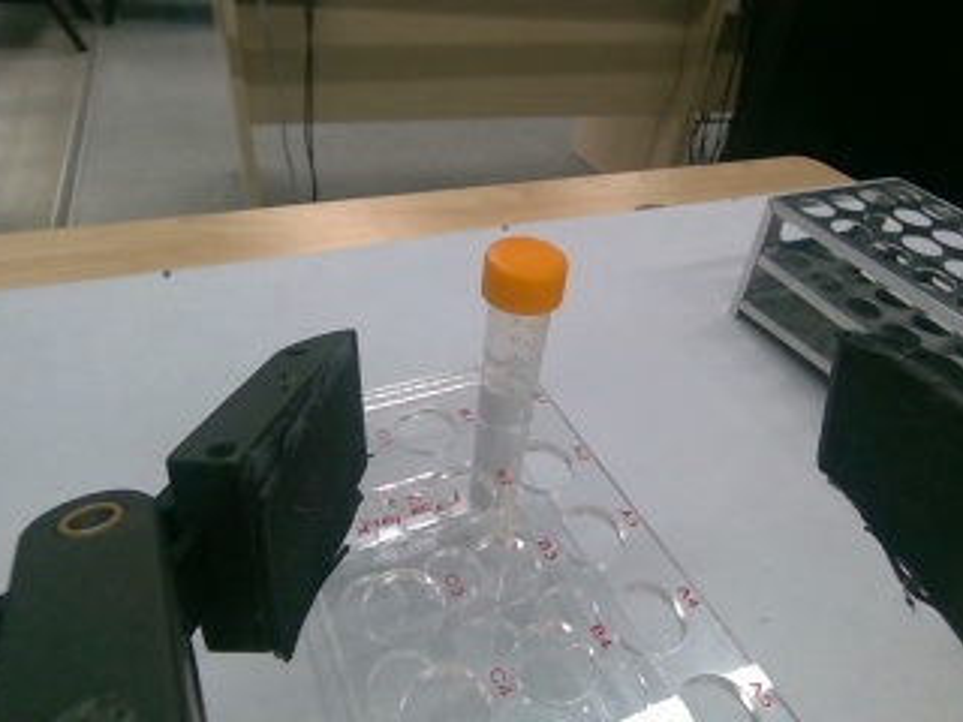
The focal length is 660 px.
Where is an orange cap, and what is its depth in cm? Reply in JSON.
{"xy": [525, 263], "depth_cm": 15.8}
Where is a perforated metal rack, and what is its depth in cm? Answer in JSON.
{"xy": [880, 263], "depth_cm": 29.0}
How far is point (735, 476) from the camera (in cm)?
27.8
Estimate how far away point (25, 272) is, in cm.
36.4
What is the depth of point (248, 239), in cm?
41.5
